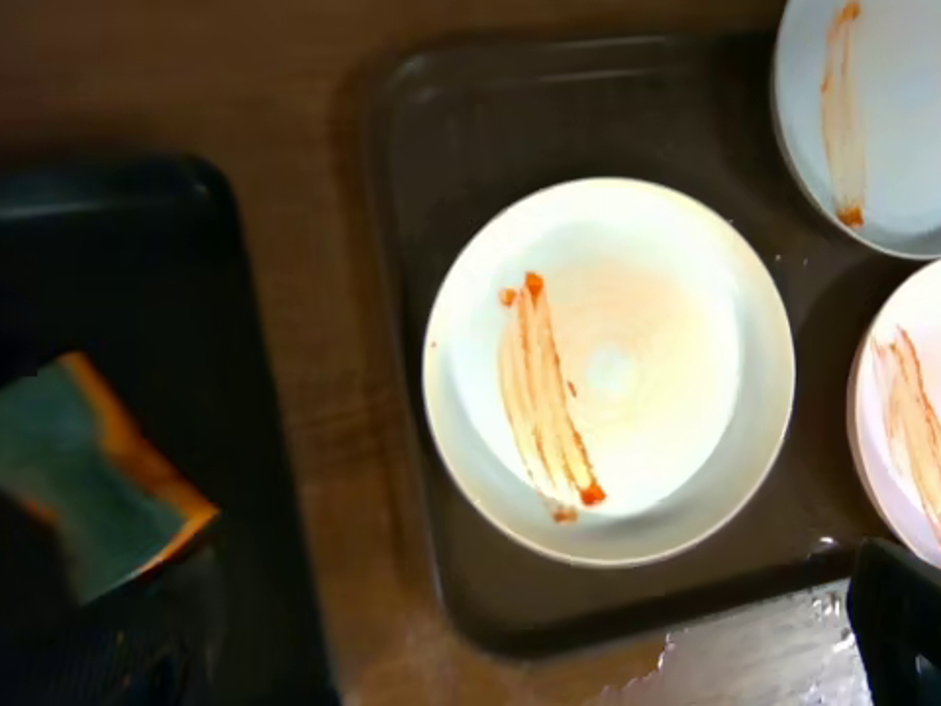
For the TCP to aim directly at the brown tray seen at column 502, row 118, the required in-plane correction is 19 mm to the left and 37 mm up.
The approach depth from the fingertips to the wiped plate seen at column 610, row 369 is about 222 mm.
Taken left-right from the claw, the wiped plate seen at column 610, row 369 is located 36 mm to the right.
